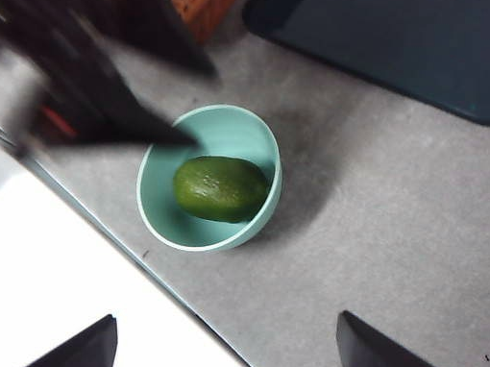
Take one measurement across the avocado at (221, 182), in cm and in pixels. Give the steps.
Actual size ≈ 5.2 cm
Edge pixels: (217, 221), (225, 156)
Size in pixels = √((225 - 217)² + (221 - 156)²) = 65 px
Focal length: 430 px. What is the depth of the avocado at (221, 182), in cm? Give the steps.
Depth = focal length × actual size / size in pixels = 430 × 5.2 / 65 = 34.4 cm
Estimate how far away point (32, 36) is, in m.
0.191
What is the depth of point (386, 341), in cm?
10.2
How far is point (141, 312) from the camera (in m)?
0.381
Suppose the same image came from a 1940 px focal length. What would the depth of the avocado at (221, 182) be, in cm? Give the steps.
Depth = focal length × actual size / size in pixels = 1940 × 5.2 / 65 = 155.2 cm
